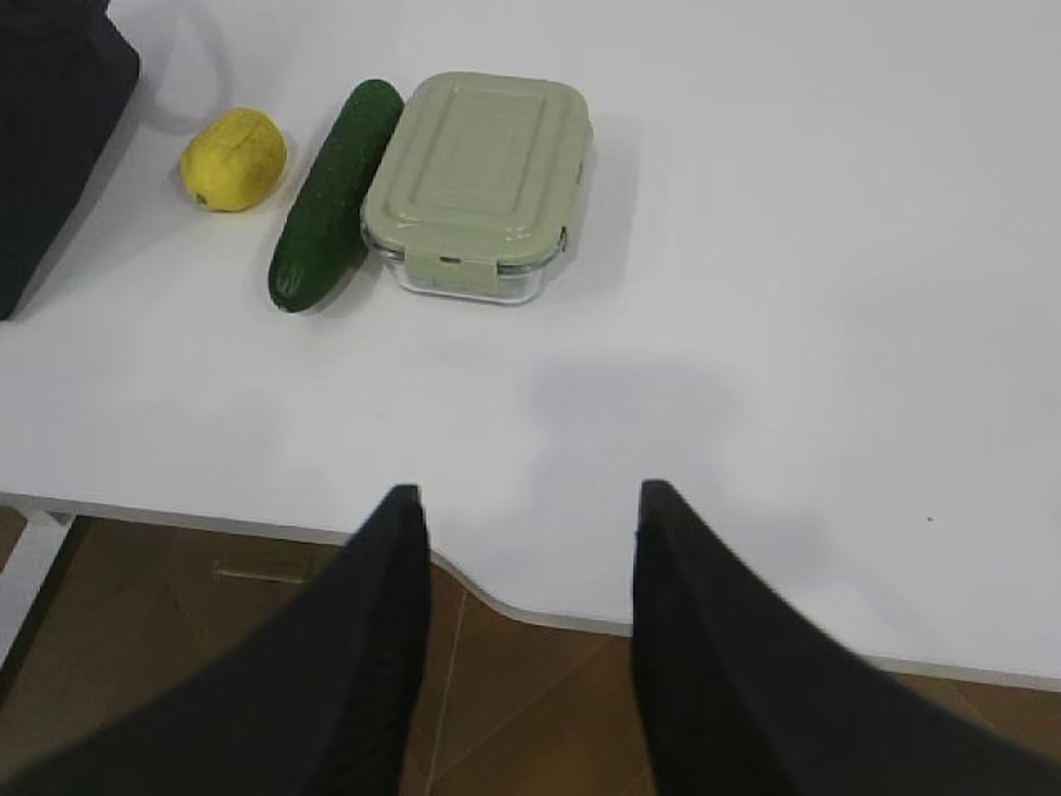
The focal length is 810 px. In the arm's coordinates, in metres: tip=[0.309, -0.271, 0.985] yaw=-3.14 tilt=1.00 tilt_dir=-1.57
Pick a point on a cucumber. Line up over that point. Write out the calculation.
Cucumber: at (319, 244)
Going straight down, the gripper lands at: (522, 758)
Error right in the image ≈ -0.104 m
Error up in the image ≈ 0.242 m
Image right, in the arm's axes = (cos(yaw), sin(yaw)) = (cos(-3.14), sin(-3.14)) = (-1.000, -0.002)
Image up, in the arm's axes = (-sin(yaw), cos(yaw)) = (0.002, -1.000)
Move = error right × image right + error up × image up = -0.104 × (-1.000, -0.002) + 0.242 × (0.002, -1.000) = (0.104, -0.242) m
New position = tip + move = (0.309, -0.271) + (0.104, -0.242) = (0.413, -0.513) m
Length of the move = √(0.104² + (-0.242)²) = 0.263 m
Lined up already (within 0.02 m)? 0.263 ≥ 0.02, so no
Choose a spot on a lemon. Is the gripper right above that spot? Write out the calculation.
Lemon: at (234, 161)
Going straight down, the gripper lands at: (522, 758)
Error right in the image ≈ -0.160 m
Error up in the image ≈ 0.307 m
Image right, in the arm's axes = (cos(yaw), sin(yaw)) = (cos(-3.14), sin(-3.14)) = (-1.000, -0.002)
Image up, in the arm's axes = (-sin(yaw), cos(yaw)) = (0.002, -1.000)
Move = error right × image right + error up × image up = -0.160 × (-1.000, -0.002) + 0.307 × (0.002, -1.000) = (0.161, -0.307) m
New position = tip + move = (0.309, -0.271) + (0.161, -0.307) = (0.470, -0.578) m
Length of the move = √(0.161² + (-0.307)²) = 0.347 m
Lined up (within 0.02 m)? 0.347 ≥ 0.02, so no
